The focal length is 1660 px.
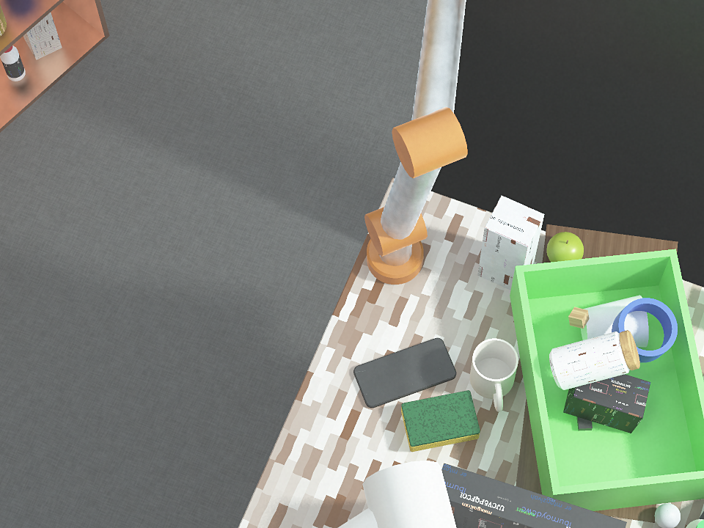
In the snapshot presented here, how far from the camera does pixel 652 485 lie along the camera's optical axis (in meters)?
2.52

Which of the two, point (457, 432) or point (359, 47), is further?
point (359, 47)

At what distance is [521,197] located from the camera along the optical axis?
10.758 feet

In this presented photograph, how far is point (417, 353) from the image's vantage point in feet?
8.91

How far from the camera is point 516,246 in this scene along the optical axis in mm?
2612

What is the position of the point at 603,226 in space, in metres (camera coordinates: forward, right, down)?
(3.254, 0.494, -0.073)

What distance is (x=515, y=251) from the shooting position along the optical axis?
263.1cm

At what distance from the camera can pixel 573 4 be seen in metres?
2.63

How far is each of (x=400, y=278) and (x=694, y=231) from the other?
685 millimetres

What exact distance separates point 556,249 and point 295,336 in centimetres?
110.1

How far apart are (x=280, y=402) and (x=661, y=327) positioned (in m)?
1.16

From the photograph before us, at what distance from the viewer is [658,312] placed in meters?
2.63

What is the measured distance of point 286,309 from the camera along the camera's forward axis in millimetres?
3750

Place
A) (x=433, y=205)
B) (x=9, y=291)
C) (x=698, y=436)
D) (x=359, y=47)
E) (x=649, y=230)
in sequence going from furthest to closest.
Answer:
(x=359, y=47)
(x=9, y=291)
(x=649, y=230)
(x=433, y=205)
(x=698, y=436)

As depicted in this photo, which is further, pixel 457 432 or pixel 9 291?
pixel 9 291

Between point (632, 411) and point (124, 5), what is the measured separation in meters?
1.99

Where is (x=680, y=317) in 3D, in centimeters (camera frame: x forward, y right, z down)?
(262.9, 52.1, 8.5)
